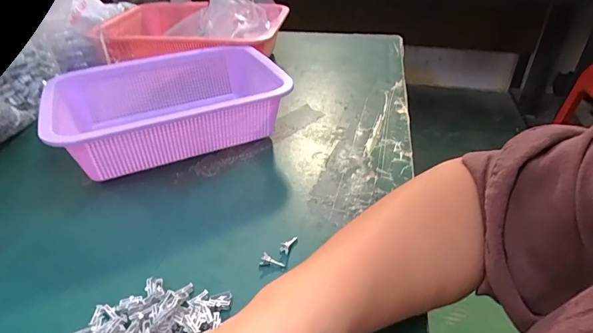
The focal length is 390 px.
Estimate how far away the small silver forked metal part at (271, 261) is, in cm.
31.9
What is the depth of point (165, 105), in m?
0.43
